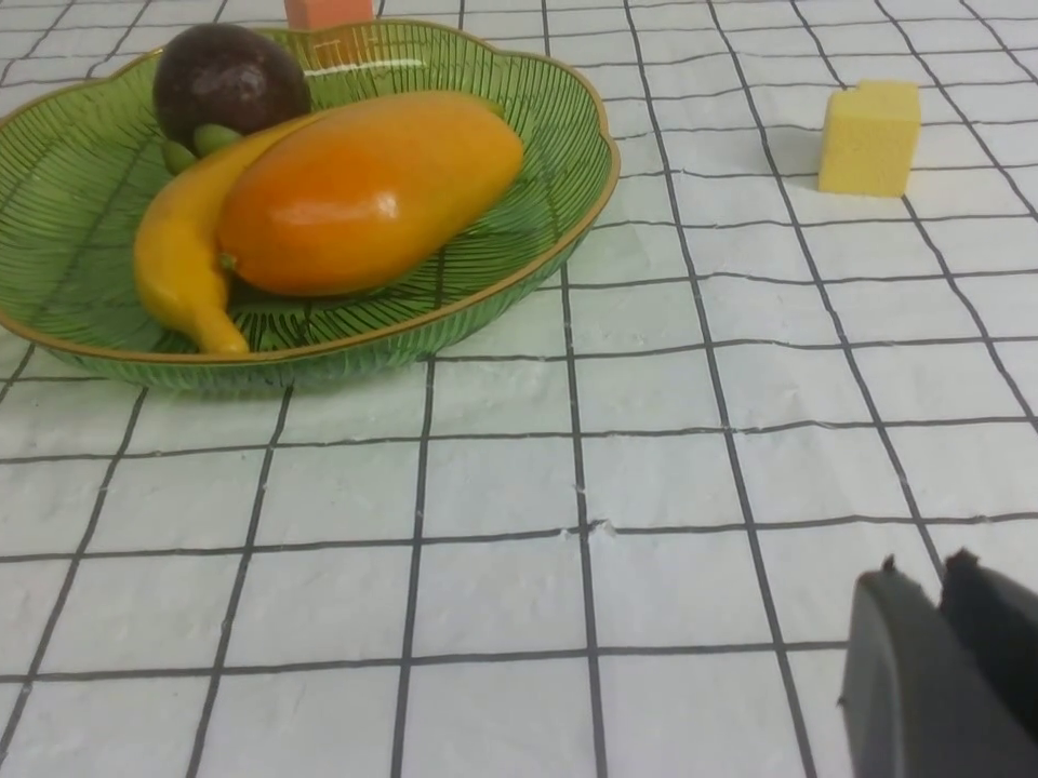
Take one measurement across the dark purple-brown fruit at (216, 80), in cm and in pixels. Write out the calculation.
Actual size ≈ 5.9 cm
Edge pixels: (152, 100), (293, 58)
Size in pixels = √((293 - 152)² + (100 - 58)²) = 147 px
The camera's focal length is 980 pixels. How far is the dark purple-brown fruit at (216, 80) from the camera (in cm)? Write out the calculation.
Distance = focal length × actual size / size in pixels = 980 × 5.9 / 147 = 39.3 cm
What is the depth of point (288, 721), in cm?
24.2
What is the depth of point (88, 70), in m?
0.522
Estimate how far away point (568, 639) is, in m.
0.257
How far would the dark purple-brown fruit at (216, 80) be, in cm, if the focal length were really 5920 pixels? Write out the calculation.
Distance = focal length × actual size / size in pixels = 5920 × 5.9 / 147 = 237.6 cm
